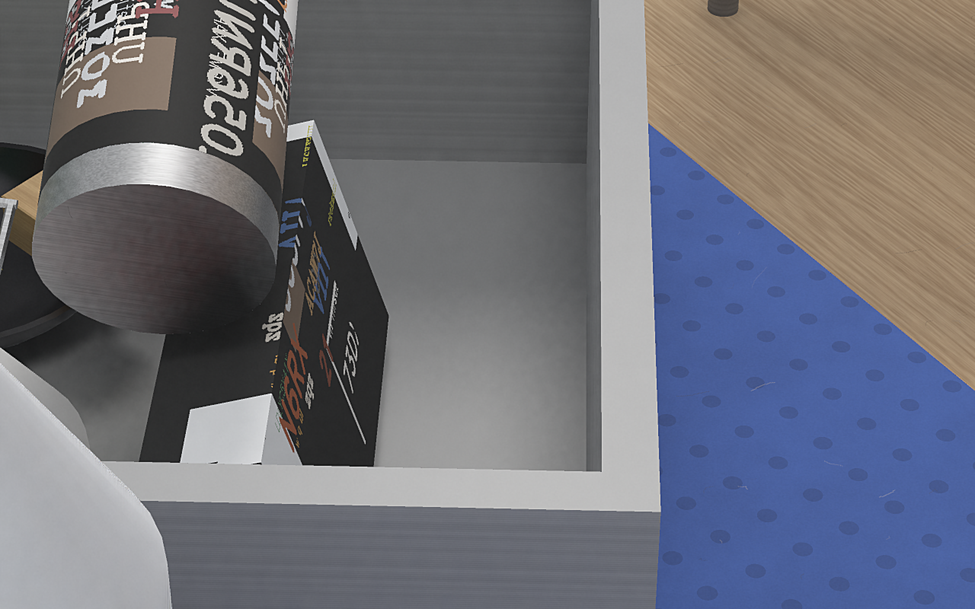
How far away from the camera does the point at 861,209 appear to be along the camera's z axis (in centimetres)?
205.8

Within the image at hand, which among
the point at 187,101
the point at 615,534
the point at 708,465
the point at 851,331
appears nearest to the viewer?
the point at 615,534

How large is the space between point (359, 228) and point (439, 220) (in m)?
0.03

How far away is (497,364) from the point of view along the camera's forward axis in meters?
0.91

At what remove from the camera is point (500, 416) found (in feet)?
2.90

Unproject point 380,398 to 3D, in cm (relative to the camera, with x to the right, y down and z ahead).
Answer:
(-3.7, 3.2, 87.4)

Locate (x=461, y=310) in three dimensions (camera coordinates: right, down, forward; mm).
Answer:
(-9, 2, 930)

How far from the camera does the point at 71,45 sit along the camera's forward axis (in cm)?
75.5

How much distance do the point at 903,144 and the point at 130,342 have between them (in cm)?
131.6

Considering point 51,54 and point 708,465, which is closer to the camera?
point 708,465

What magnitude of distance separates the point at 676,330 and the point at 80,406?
0.709 ft

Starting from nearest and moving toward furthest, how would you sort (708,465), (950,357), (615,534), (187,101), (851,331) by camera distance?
(615,534) → (187,101) → (708,465) → (851,331) → (950,357)

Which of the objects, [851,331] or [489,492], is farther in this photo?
[851,331]

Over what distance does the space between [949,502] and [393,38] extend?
281 mm

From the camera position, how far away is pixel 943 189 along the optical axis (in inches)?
81.88

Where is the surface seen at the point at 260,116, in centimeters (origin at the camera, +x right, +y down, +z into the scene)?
(-6.6, -5.5, 73.9)

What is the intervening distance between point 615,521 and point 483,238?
0.38 meters

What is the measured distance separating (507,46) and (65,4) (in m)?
0.17

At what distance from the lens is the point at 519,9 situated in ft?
3.16

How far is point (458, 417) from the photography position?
2.895 feet

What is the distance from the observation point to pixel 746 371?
2.977 feet

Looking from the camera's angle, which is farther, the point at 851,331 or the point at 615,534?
the point at 851,331

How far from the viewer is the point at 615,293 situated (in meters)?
0.66
